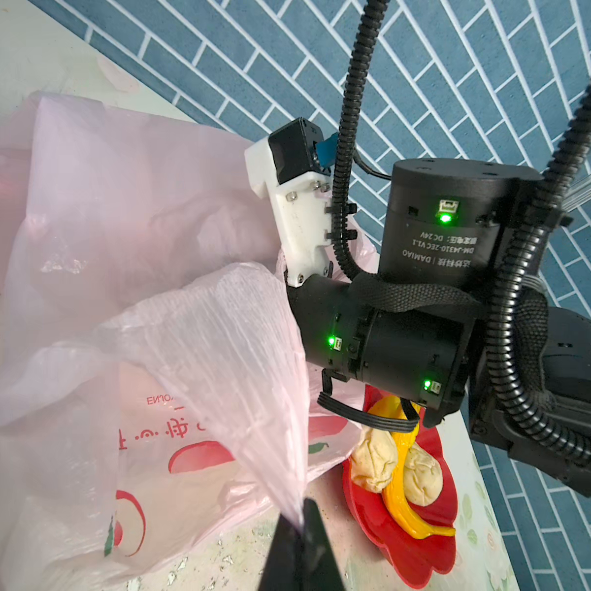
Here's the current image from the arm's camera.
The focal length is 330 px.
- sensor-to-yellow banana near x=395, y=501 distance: 41.4 centimeters.
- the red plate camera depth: 38.5 centimeters.
